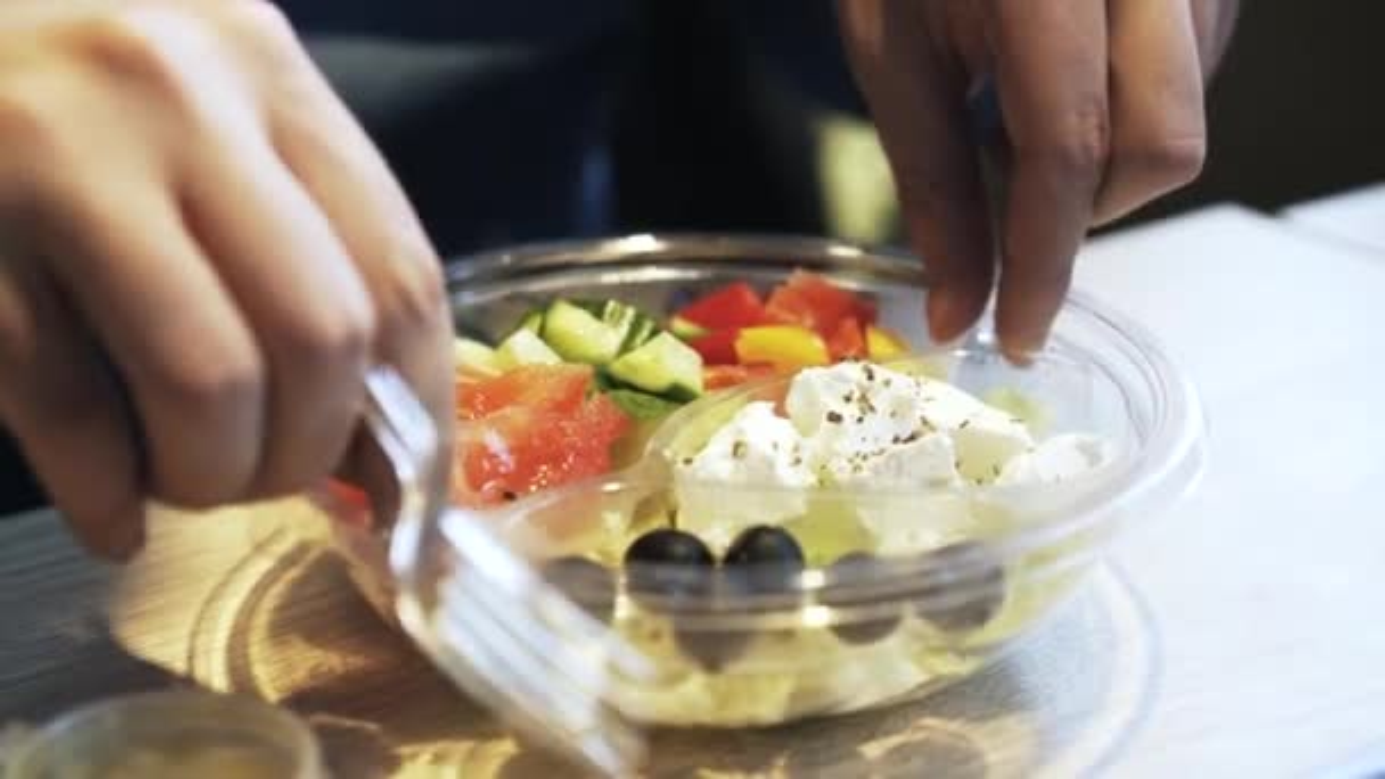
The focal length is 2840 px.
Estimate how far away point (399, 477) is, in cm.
52.9
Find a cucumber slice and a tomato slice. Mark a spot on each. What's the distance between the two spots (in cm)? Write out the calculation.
Cucumber slice: pixel (661, 367), depth ≈ 66.4 cm
Tomato slice: pixel (531, 433), depth ≈ 63.0 cm
Gap in the image plane ≈ 3.2 cm
Depth gap = 66.4 - 63.0 = 3.4 cm
Total distance = √(gap in the image plane² + depth gap²) = √(3.2² + 3.4²) = 4.7 cm
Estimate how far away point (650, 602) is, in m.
0.542
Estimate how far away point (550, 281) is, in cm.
71.9
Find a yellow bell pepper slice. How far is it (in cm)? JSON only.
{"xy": [782, 347], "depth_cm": 68.2}
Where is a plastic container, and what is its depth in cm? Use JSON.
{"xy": [828, 607], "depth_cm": 54.4}
